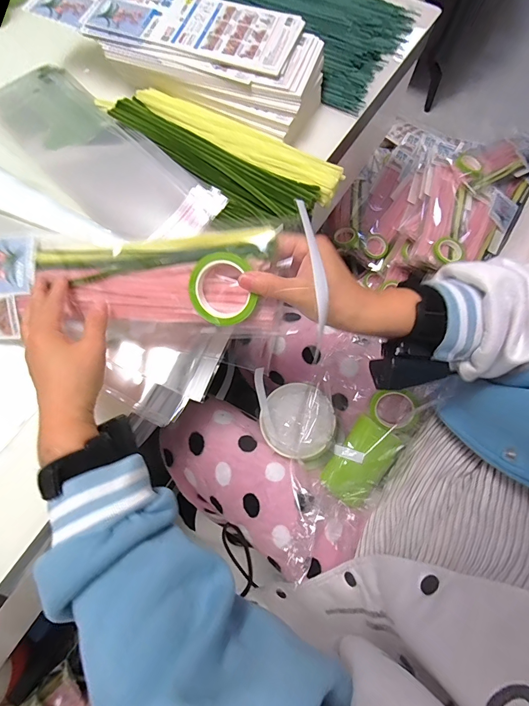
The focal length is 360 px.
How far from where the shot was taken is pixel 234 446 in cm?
47.7

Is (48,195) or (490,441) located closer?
(490,441)

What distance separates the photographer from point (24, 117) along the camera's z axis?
1.690 ft

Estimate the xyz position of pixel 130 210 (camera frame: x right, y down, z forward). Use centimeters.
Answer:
(-17.0, -18.0, 45.2)

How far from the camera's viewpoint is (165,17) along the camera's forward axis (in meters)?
0.48

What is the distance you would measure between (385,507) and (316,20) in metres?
0.72

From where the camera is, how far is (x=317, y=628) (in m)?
0.43

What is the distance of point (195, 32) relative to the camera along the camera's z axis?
1.559 feet

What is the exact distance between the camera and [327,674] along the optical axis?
0.751 feet

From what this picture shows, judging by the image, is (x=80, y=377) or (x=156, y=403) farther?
(x=156, y=403)

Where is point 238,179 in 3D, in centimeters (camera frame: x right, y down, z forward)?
(-3.2, -21.5, 44.5)

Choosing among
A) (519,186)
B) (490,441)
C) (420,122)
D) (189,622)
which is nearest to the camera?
(189,622)

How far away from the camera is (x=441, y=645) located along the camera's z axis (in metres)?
0.23

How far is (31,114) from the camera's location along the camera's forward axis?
515mm

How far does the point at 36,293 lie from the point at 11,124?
35.0 centimetres

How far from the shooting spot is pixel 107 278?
1.138 feet

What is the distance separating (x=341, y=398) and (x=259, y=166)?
0.32m

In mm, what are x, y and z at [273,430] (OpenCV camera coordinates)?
(11, 103, 484)

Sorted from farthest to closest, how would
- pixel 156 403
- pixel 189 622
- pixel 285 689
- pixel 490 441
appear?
pixel 156 403 > pixel 490 441 > pixel 189 622 > pixel 285 689

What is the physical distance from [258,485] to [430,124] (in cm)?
138.1

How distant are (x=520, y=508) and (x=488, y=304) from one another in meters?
0.17

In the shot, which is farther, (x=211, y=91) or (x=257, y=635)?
(x=211, y=91)

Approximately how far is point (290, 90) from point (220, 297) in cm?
32.2
